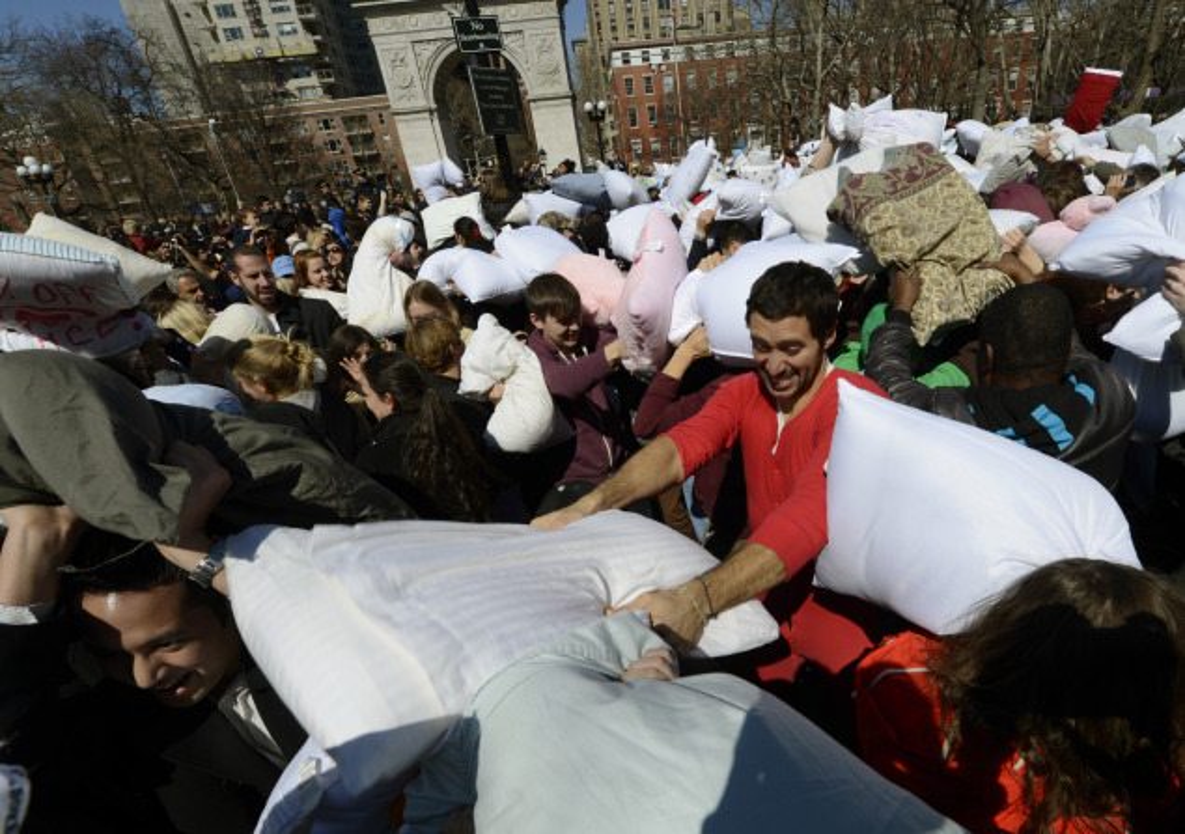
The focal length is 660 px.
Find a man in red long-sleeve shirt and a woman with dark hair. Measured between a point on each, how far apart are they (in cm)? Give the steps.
Man in red long-sleeve shirt: at (773, 472), depth: about 156.9 cm
Woman with dark hair: at (422, 444), depth: about 177.9 cm
Difference across the image: about 88.5 cm
Depth difference = 177.9 - 156.9 = 21.0 cm
Straight-line distance = sqrt(difference across the image^2 + depth difference^2) = sqrt(88.5^2 + 21.0^2) = 91.0 cm
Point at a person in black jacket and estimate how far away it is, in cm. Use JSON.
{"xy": [1017, 379], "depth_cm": 144.7}
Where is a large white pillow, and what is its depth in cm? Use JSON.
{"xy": [435, 618], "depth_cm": 87.6}
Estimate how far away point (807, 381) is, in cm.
149.4
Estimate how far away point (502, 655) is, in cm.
85.9
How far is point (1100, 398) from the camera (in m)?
1.422
